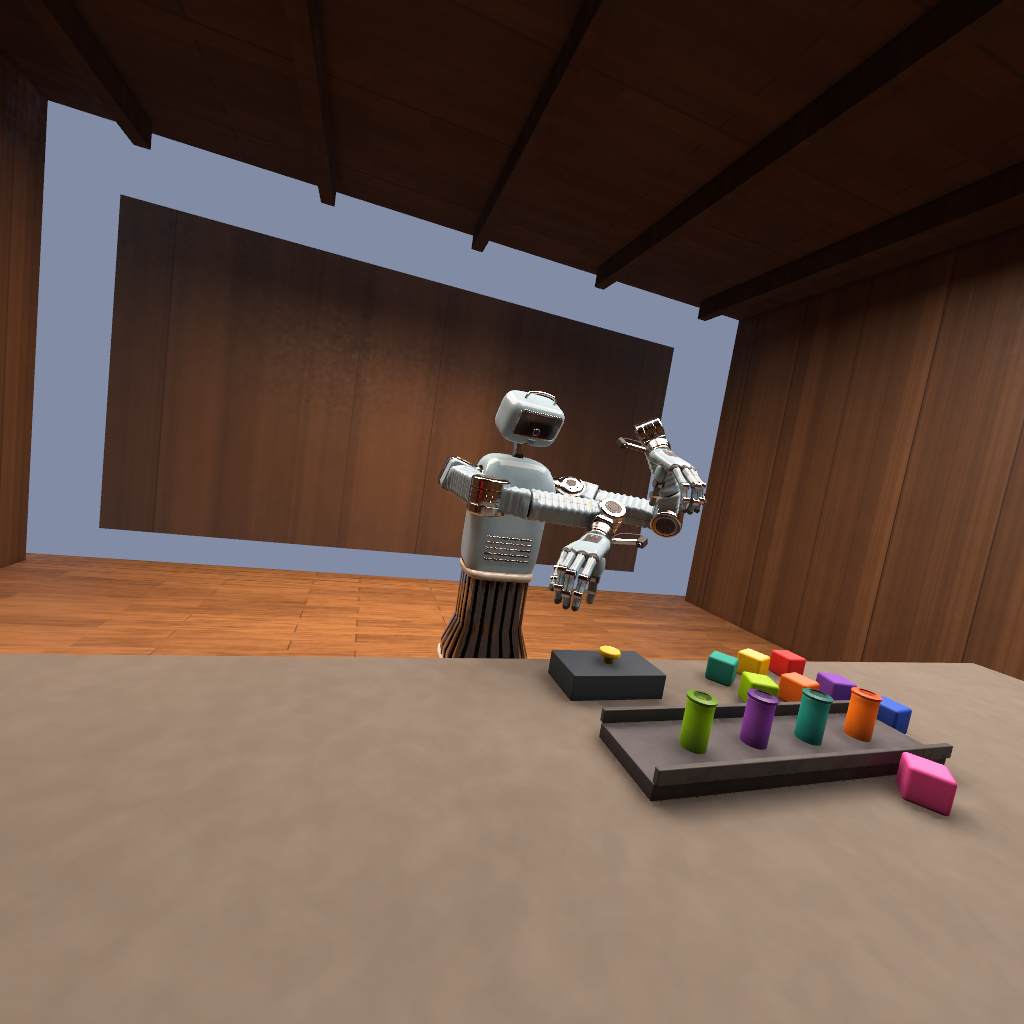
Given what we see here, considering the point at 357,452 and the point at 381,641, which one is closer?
the point at 381,641

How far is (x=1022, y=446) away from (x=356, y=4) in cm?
428.6

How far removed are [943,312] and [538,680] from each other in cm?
412.8

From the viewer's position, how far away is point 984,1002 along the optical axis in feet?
1.302

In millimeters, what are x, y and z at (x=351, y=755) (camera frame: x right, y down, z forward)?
(-210, 318, 588)

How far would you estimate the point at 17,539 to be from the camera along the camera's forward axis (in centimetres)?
325.1

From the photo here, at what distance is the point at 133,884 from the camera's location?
386mm

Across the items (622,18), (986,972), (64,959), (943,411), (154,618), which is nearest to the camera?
(64,959)

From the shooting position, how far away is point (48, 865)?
1.284ft

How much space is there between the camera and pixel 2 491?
3063mm

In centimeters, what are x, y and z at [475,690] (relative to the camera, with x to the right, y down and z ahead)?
(-6.5, 31.9, 80.4)

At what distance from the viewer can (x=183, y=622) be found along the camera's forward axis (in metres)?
2.730

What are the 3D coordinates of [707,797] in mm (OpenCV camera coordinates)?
(266, 388, 612)

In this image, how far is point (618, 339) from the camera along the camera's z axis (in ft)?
19.580

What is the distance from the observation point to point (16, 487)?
3.183 meters

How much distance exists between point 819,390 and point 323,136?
13.855 feet

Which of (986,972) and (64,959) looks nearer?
(64,959)

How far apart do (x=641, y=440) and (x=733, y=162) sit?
254.5 centimetres

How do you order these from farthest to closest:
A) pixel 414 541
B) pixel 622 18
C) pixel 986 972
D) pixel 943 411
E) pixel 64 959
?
pixel 414 541
pixel 943 411
pixel 622 18
pixel 986 972
pixel 64 959

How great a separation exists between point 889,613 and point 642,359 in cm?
411.6

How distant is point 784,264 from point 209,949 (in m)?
4.782

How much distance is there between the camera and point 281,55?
240.0cm

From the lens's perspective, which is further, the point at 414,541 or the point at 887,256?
the point at 414,541
